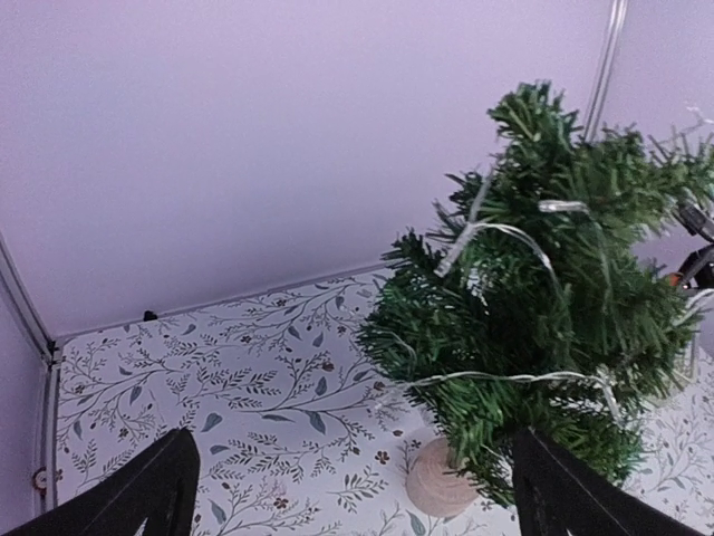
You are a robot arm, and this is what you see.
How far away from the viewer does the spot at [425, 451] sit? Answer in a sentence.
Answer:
The camera is 0.364 m from the spot at [425, 451].
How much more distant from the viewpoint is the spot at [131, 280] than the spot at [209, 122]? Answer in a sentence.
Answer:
Depth difference is 0.069 m.
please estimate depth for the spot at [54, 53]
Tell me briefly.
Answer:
Approximately 0.299 m.
